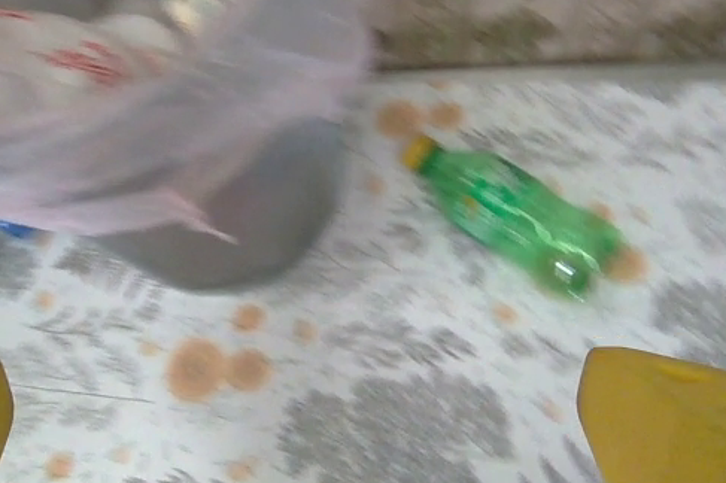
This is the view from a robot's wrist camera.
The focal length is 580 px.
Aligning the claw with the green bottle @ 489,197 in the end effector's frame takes 14.0 cm right and 12.1 cm down.
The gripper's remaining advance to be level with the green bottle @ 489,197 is 28.1 cm.
